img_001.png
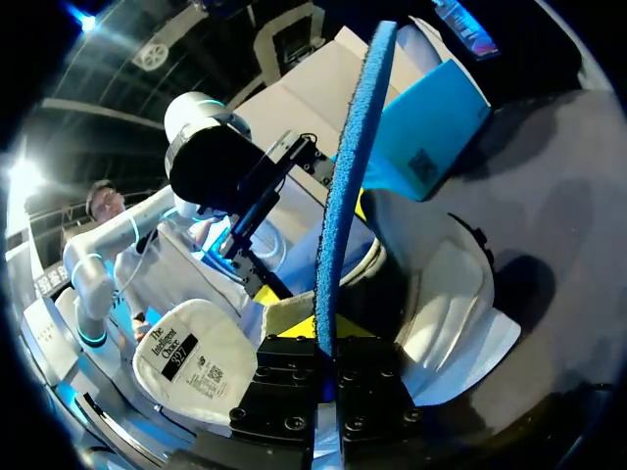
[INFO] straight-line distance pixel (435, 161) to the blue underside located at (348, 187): 29.3 centimeters.
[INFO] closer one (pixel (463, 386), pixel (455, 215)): Pixel (463, 386).
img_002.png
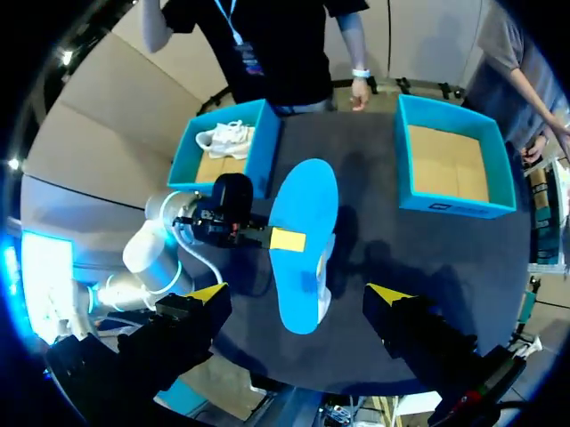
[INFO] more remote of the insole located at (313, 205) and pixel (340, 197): Pixel (340, 197).
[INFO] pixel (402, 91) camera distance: 128.9 centimeters.
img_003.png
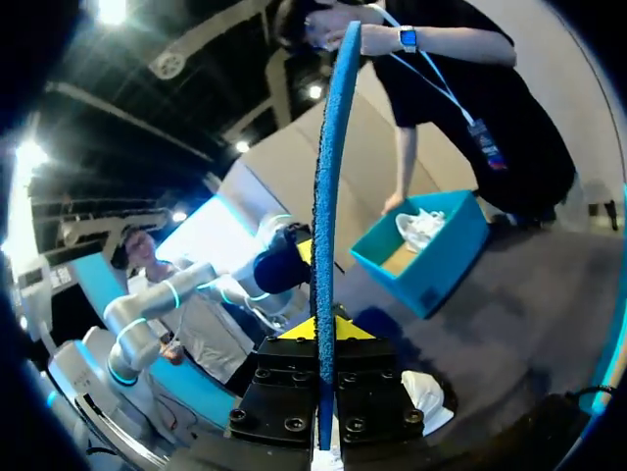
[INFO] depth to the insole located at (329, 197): 7.1 centimeters.
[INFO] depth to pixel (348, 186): 200.8 centimeters.
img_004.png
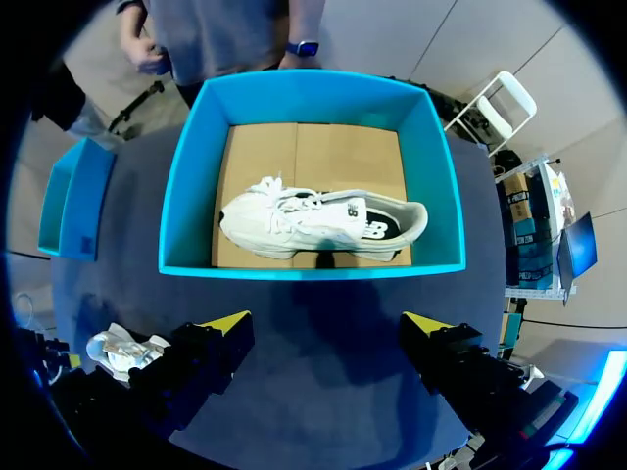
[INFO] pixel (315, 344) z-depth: 32.0 centimeters.
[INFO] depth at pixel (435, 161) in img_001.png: 27.7 centimeters.
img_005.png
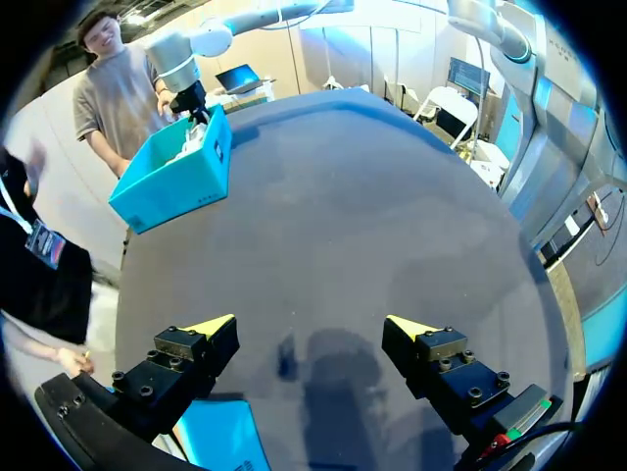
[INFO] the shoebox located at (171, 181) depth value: 35.5 centimeters.
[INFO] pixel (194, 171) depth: 36.3 centimeters.
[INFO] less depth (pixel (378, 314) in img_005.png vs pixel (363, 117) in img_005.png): Pixel (378, 314) in img_005.png.
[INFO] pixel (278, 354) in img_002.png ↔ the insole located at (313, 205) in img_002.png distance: 54.6 centimeters.
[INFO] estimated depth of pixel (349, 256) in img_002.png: 49.8 centimeters.
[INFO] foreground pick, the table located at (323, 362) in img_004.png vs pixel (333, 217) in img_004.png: Pixel (333, 217) in img_004.png.
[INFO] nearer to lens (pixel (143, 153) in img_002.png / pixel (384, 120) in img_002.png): Pixel (384, 120) in img_002.png.
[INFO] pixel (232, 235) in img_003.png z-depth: 183.9 centimeters.
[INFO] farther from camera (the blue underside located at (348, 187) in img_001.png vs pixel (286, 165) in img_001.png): Pixel (286, 165) in img_001.png.
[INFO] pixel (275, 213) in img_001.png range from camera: 184.2 centimeters.
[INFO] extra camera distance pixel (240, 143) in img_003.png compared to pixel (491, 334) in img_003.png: 467.1 centimeters.
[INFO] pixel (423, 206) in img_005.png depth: 36.6 centimeters.
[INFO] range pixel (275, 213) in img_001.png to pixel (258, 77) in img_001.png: 463.2 centimeters.
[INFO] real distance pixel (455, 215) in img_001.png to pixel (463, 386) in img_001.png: 19.0 centimeters.
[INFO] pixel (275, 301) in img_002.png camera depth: 53.6 centimeters.
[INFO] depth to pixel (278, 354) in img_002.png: 50.2 centimeters.
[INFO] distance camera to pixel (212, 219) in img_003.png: 175.7 centimeters.
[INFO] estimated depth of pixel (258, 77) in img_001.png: 383.3 centimeters.
